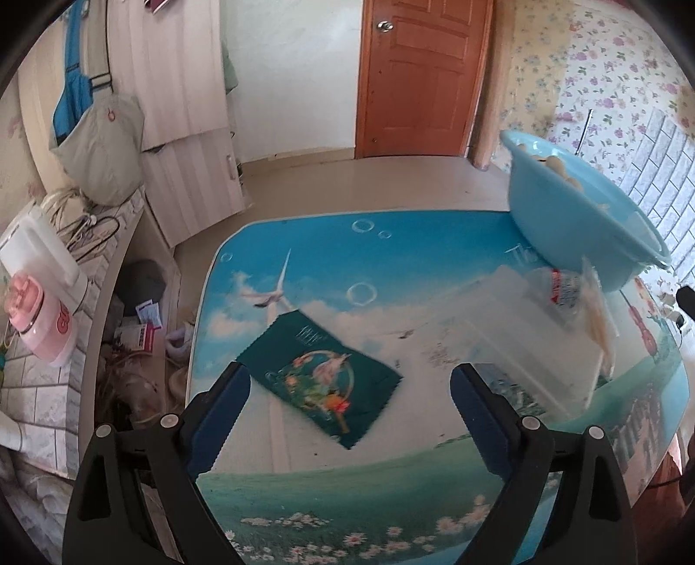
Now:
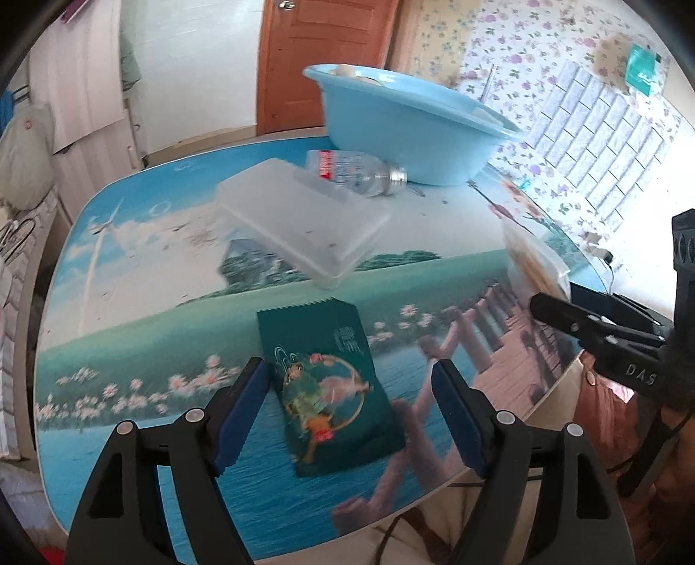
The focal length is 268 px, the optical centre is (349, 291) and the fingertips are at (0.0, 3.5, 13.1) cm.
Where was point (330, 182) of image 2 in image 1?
[556, 306]
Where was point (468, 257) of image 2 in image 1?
[623, 375]
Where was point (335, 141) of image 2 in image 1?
[523, 230]
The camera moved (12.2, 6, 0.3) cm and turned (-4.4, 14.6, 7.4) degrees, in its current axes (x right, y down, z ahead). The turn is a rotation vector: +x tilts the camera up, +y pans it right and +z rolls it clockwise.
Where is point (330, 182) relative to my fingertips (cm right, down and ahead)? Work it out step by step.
Match in image 1: (556, 306)
Lens distortion: too large to triangulate
Estimated depth ≈ 17.5 cm
Right of the camera ≈ -1.3 cm
Down from the camera ≈ -7.5 cm
Offset = (right, down, depth) − fingertips = (-1.3, -7.5, 17.5) − (0.0, 3.5, 13.1) = (-1.3, -11.0, 4.4) cm
Is that point where the fingertips would close? no
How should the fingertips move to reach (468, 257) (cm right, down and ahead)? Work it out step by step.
Match in image 1: (623, 375)
Lens distortion: too large to triangulate
Estimated depth ≈ 19.4 cm
Right of the camera ≈ 9.3 cm
Down from the camera ≈ -2.7 cm
Offset = (right, down, depth) − fingertips = (9.3, -2.7, 19.4) − (0.0, 3.5, 13.1) = (9.3, -6.2, 6.3) cm
Is that point where the fingertips would close? no
